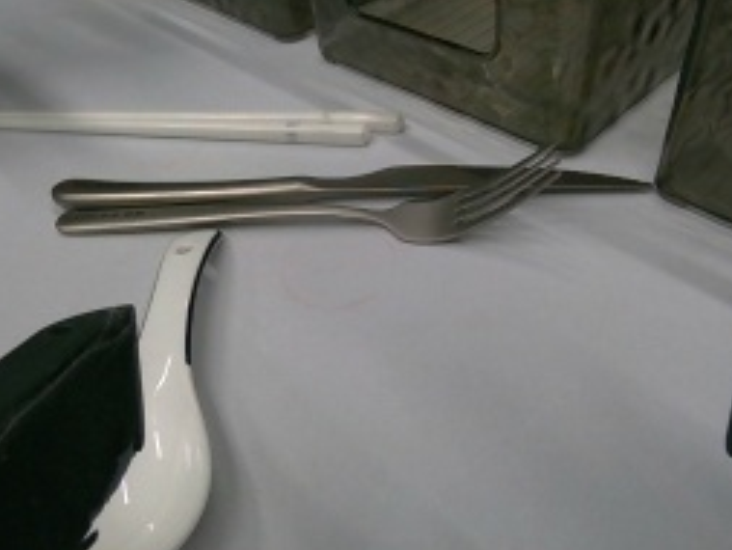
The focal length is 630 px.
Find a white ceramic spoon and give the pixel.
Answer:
(154,441)

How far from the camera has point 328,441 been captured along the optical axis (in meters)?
0.169

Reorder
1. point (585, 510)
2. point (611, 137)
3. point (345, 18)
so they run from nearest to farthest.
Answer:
point (585, 510) → point (611, 137) → point (345, 18)

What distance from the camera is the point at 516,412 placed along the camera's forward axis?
168 mm

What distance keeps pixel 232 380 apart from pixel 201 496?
0.041 metres

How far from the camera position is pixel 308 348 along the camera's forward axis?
0.192 metres

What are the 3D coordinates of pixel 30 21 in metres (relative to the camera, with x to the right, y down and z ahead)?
(-0.218, -0.165, 0.409)

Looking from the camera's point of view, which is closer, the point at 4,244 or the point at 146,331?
the point at 146,331

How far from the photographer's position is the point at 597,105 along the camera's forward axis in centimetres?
23.3

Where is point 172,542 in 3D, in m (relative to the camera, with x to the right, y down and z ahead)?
(-0.045, 0.063, 0.146)

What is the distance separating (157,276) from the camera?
0.673 feet

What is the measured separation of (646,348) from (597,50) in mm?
105

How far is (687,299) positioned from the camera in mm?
186

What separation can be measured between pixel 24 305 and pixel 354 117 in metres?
0.150

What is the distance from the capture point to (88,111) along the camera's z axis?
0.317 m

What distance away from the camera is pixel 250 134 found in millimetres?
280

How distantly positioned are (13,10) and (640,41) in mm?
403

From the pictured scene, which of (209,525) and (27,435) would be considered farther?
(209,525)
